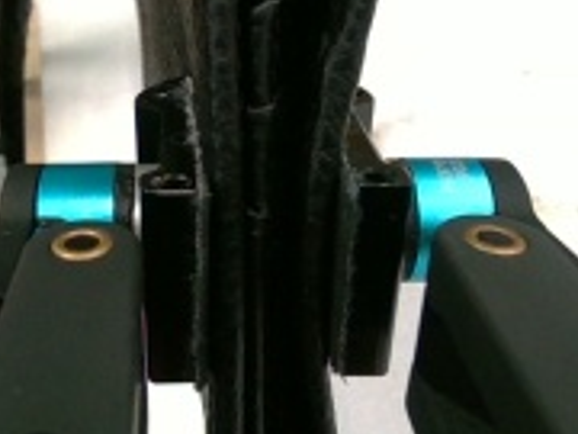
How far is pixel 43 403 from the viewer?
0.054 m

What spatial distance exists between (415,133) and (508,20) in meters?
0.087

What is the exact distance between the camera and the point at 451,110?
0.957ft

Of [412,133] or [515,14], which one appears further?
[515,14]

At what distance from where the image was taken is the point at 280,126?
0.089 meters

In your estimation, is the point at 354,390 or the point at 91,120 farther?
the point at 91,120

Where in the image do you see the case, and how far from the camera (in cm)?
(284, 30), 8.7 cm

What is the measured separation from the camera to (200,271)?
0.087 m

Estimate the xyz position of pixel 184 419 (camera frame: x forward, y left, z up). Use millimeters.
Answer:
(217, 33, -62)

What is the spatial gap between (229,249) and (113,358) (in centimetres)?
3.1

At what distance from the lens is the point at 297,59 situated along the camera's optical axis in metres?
0.088

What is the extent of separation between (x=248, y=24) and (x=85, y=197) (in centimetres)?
3.1

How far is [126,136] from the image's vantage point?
33.1 centimetres

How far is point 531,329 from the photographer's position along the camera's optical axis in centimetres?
6.7

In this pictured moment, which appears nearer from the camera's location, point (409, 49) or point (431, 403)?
point (431, 403)

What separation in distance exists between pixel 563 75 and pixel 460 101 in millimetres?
40

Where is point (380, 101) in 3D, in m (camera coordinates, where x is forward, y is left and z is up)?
(0.307, -0.038, 0.050)

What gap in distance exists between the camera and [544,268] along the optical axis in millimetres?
77
